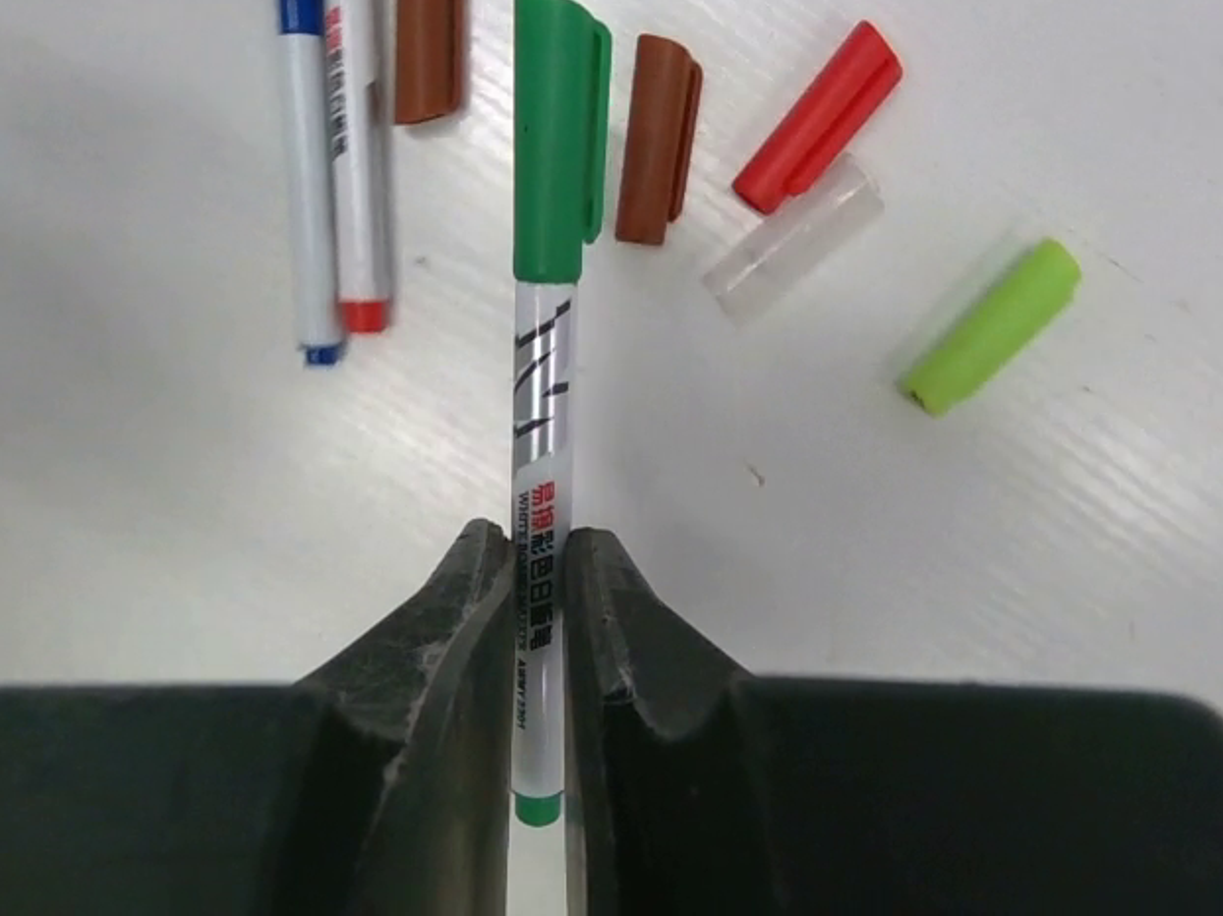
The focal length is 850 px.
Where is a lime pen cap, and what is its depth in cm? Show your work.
Position in the image: (1029, 297)
Edges: (921, 404), (1070, 255)
Size in the image = √((1070 − 921)² + (404 − 255)²) = 211 px
True size ≈ 4.1 cm
Depth = focal length × true size / size in the image = 850 × 4.1 / 211 = 16.5 cm
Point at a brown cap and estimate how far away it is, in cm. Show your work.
Position in the image: (669, 71)
Edges: (647, 244), (672, 41)
Size in the image = √((672 − 647)² + (244 − 41)²) = 205 px
True size ≈ 4.0 cm
Depth = focal length × true size / size in the image = 850 × 4.0 / 205 = 16.6 cm
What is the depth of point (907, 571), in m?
0.20
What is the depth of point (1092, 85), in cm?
17.3
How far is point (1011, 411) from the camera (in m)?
0.19
